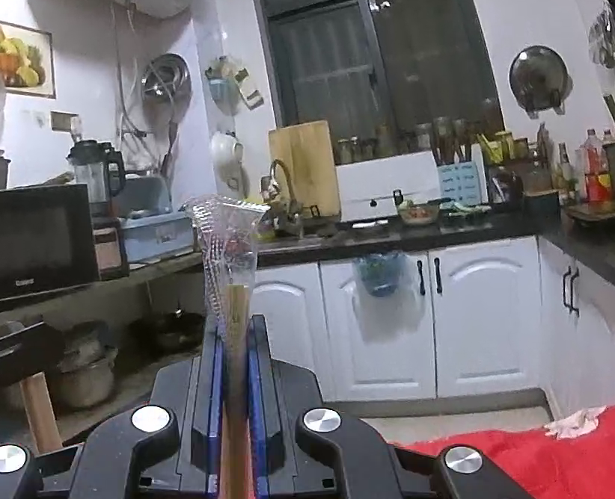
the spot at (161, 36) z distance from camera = 2.1 m
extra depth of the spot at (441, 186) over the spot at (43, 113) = 0.6 m
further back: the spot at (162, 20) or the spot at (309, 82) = the spot at (309, 82)
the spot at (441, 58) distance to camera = 2.1 m
